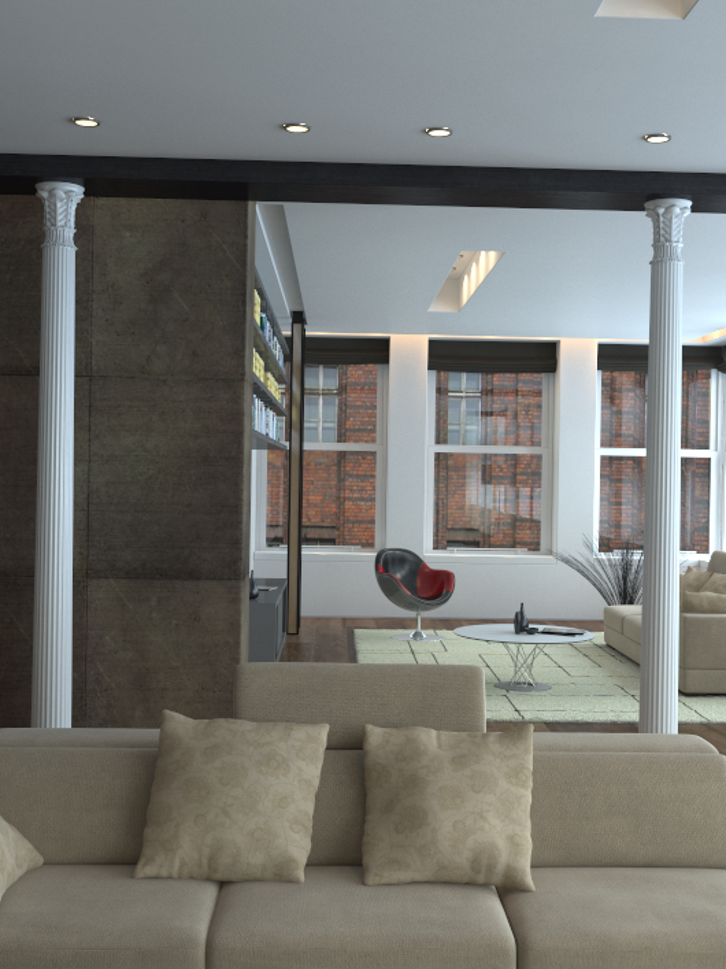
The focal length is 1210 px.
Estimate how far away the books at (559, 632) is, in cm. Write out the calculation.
Edges: (537, 630), (586, 634)
Real size ≈ 35.7 cm
Size in the image = √((586 − 537)² + (634 − 630)²) = 49 px
Distance = focal length × real size ÷ size in the image = 1210 × 35.7 ÷ 49 = 881.6 cm
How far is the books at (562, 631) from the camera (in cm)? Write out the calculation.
Edges: (541, 629), (584, 633)
Real size ≈ 31.4 cm
Size in the image = √((584 − 541)² + (633 − 629)²) = 43 px
Distance = focal length × real size ÷ size in the image = 1210 × 31.4 ÷ 43 = 883.6 cm
